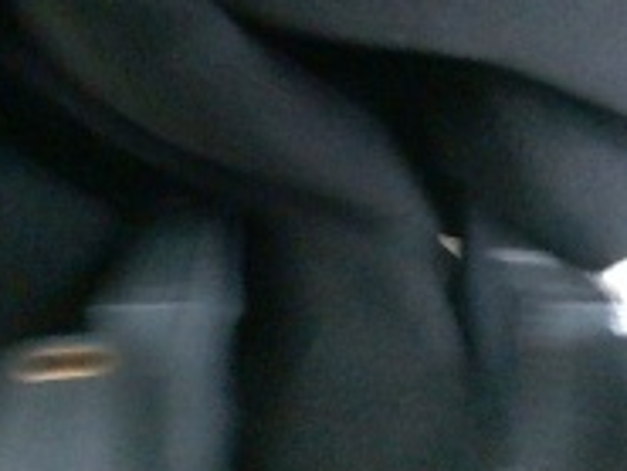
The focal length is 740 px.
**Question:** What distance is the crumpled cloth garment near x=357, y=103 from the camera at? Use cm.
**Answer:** About 8.4 cm.

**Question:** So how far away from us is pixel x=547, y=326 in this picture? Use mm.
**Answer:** Depth: 73 mm.

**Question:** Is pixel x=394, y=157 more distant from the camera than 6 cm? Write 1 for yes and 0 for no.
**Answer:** 1

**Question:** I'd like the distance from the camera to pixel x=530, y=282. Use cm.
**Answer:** Maybe 7.9 cm.

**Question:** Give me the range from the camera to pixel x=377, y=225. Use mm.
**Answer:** Estimated at 84 mm.

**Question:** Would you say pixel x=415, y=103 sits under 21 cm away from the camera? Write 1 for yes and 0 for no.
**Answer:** 1

